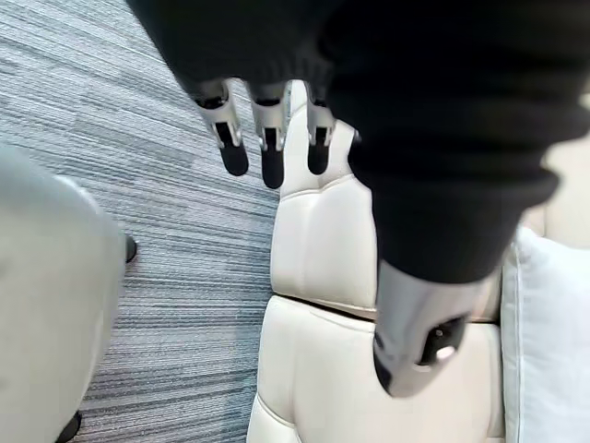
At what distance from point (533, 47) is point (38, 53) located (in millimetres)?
776

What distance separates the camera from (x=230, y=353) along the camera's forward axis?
652 millimetres

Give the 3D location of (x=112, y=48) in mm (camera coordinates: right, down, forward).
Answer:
(-397, -376, 585)

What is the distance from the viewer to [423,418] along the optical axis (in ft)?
1.151

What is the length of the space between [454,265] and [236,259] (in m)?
0.656

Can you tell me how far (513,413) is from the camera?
450 millimetres

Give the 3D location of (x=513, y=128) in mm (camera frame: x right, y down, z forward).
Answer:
(36, -17, 47)

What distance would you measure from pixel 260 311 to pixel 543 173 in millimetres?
704

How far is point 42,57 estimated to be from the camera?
0.522m

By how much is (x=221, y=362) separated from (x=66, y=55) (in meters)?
0.706

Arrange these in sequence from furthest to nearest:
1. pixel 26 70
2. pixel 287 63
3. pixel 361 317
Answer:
pixel 26 70
pixel 361 317
pixel 287 63

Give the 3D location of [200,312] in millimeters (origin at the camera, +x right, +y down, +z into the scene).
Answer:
(-229, 188, 626)

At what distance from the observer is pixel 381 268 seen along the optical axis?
7.4 cm

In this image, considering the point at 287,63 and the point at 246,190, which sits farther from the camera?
the point at 246,190

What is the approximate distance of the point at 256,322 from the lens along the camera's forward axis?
0.696m

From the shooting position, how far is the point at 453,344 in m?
0.076

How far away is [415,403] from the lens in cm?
35.0

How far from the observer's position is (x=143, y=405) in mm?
550

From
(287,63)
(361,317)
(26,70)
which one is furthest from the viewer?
(26,70)

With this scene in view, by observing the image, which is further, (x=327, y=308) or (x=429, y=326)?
(x=327, y=308)

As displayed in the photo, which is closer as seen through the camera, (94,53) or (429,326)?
(429,326)

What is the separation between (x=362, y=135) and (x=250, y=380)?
738 millimetres

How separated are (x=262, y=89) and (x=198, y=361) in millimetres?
642
